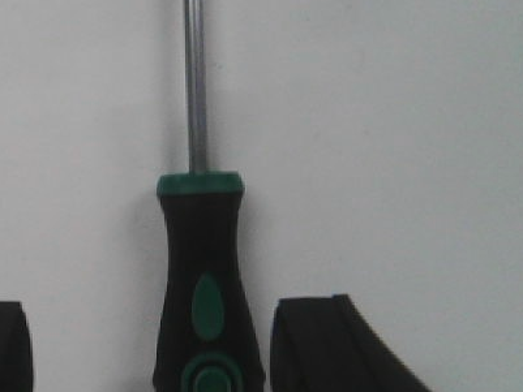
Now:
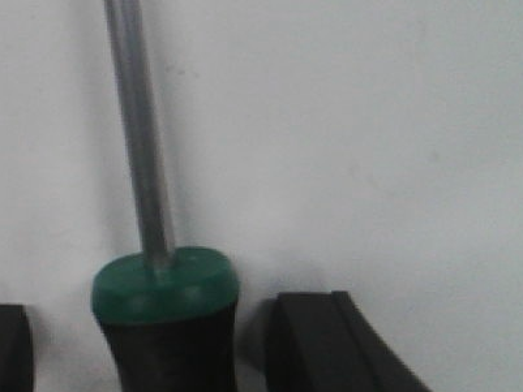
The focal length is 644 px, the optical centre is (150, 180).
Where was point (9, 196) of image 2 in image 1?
[121, 136]
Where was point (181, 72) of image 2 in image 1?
[233, 72]
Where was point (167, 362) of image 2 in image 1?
[214, 220]
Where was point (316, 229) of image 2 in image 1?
[306, 175]
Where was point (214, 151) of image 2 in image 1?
[248, 121]
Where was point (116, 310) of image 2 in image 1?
[187, 189]
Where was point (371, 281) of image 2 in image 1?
[337, 212]
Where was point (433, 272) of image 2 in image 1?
[377, 210]
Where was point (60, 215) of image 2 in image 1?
[150, 151]
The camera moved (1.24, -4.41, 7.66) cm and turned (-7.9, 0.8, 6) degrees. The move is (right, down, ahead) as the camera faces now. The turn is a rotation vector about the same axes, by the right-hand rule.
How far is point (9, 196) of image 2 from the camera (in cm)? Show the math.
Same point in image 1: (121, 136)
Lens distortion: small
With the camera's turn undone = (121, 136) rotated by (7.9, -0.8, -6) degrees = (102, 49)
Disparity in y = 49 - 196 = -147 px
Pixels from centre = 49 - 180 = -131 px
Depth = (focal length × move down - pixels from centre × move ahead) / disparity = (644 × (-4.41) - (-131) × 7.66) / (-147) = (-2840.04 - (-1003.46)) / (-147) = -1836.58 / (-147) = 12.5 cm
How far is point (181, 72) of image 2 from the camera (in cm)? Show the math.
Same point in image 1: (233, 72)
Lens distortion: small
With the camera's turn undone = (233, 72) rotated by (7.9, -0.8, -6) degrees = (210, -30)
Disparity in y = -30 - 72 = -102 px
Pixels from centre = -30 - 180 = -210 px
Depth = (focal length × move down - pixels from centre × move ahead) / disparity = (644 × (-4.41) - (-210) × 7.66) / (-102) = (-2840.04 - (-1608.6)) / (-102) = -1231.44 / (-102) = 12.1 cm
